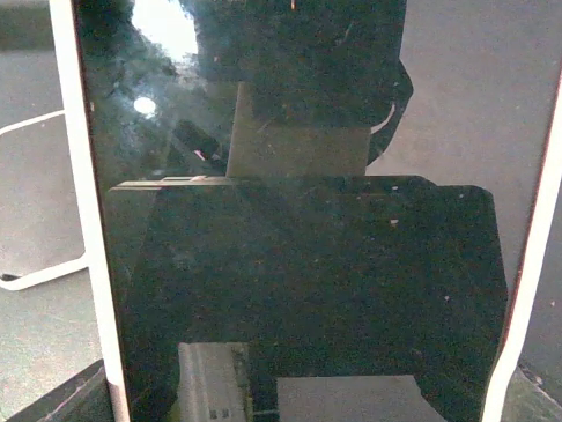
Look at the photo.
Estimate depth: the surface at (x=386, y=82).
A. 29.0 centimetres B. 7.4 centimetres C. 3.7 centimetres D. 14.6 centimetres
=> B. 7.4 centimetres
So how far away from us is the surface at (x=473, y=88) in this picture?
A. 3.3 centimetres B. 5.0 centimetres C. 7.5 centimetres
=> C. 7.5 centimetres
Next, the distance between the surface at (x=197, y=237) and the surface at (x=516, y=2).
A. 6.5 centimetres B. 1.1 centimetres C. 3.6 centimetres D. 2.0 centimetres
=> A. 6.5 centimetres
